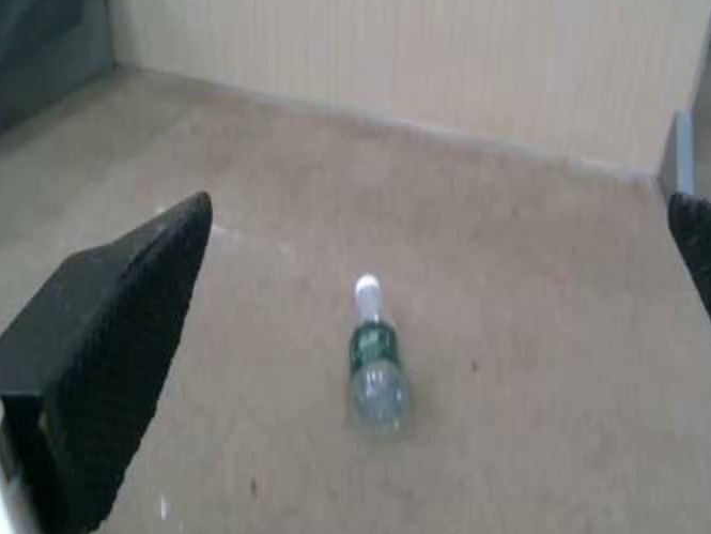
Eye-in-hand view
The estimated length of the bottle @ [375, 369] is 0.160 metres.
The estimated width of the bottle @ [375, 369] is 0.053 metres.
